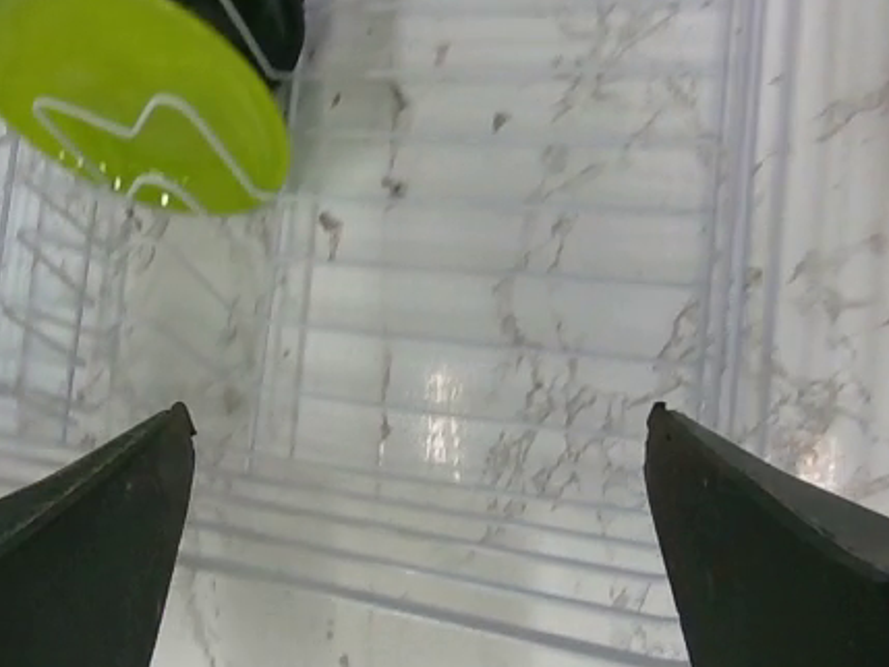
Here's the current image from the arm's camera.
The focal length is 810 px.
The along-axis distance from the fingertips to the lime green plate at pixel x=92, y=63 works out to 9 in.
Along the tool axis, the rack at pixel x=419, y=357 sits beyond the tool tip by 6 in.
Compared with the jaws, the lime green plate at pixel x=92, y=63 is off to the left.
